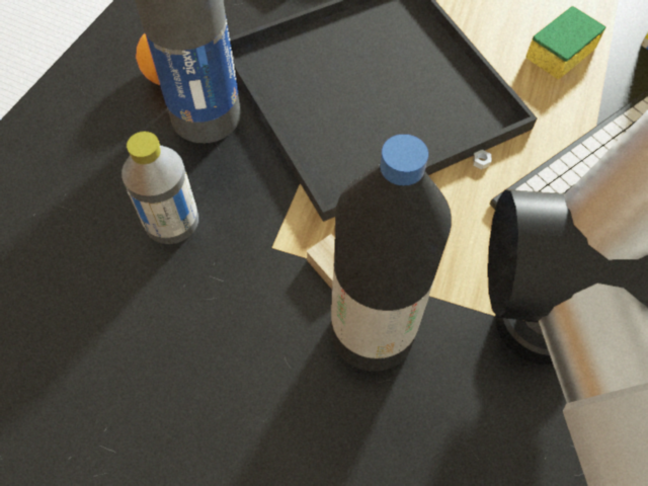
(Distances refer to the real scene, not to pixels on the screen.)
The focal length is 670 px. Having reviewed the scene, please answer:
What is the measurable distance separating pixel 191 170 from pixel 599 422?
0.601 m

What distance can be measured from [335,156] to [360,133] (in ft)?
0.158

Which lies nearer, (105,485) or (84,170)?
(105,485)

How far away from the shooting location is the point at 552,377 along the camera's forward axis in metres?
0.682

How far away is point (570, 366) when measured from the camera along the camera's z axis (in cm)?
32.3

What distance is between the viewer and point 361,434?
653 millimetres

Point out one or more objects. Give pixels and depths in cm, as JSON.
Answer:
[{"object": "sponge", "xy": [565, 42], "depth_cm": 86.1}, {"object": "tray", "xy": [372, 90], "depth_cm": 86.5}, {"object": "bottle", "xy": [159, 189], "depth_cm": 66.9}]

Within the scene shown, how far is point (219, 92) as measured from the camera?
764mm

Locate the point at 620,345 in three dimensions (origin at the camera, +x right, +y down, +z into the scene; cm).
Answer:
(13.7, 4.8, 31.0)

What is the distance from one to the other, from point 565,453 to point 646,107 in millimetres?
451

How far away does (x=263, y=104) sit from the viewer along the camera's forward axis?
0.853 meters

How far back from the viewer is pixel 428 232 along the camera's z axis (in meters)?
0.474

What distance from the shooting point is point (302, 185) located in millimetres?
791

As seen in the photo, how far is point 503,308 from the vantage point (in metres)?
0.338

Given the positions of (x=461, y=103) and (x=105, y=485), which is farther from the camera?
(x=461, y=103)

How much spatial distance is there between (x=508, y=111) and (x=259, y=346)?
0.436 metres

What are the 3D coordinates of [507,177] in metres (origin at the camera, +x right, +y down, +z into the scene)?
(0.221, -0.079, 0.803)

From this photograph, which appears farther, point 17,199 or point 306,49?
point 306,49
